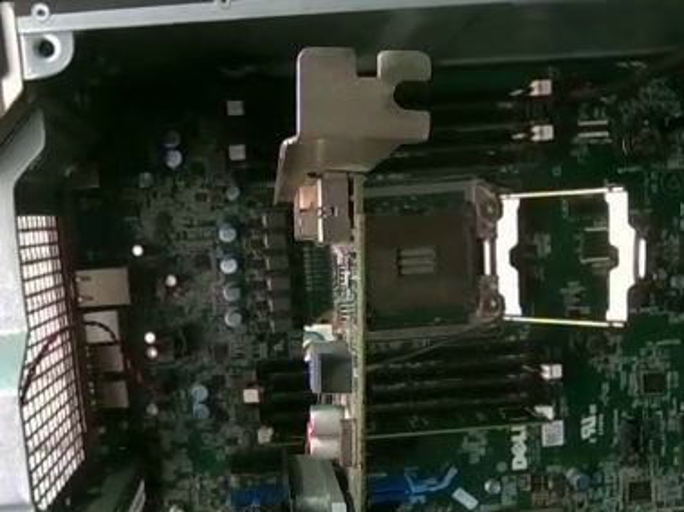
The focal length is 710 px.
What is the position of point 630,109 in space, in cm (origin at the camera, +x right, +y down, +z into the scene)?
(14.1, -7.1, 36.5)

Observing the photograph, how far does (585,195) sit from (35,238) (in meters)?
0.260

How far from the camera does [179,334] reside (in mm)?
340

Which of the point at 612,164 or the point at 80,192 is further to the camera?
the point at 612,164

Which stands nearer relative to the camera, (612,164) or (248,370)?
(248,370)

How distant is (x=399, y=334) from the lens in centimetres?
35.8

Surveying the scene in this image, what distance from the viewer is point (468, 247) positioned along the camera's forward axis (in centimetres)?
35.8

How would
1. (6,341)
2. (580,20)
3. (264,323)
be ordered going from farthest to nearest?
(264,323)
(580,20)
(6,341)

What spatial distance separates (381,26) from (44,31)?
126mm

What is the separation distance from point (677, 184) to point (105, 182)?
0.930 feet

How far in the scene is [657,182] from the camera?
1.213 ft

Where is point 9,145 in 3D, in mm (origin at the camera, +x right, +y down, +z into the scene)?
(-99, -33, 207)

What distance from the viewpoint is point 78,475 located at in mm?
297

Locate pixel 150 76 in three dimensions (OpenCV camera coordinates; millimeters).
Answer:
(-86, -80, 319)

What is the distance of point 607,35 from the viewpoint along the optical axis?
31.9cm

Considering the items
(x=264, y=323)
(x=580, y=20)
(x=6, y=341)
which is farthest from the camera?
(x=264, y=323)

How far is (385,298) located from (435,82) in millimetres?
107

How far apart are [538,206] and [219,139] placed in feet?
0.528

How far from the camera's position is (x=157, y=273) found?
1.132 ft

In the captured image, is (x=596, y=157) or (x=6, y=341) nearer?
(x=6, y=341)

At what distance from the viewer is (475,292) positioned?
360 mm

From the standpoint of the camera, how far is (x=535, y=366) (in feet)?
1.192

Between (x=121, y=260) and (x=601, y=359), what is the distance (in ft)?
0.813
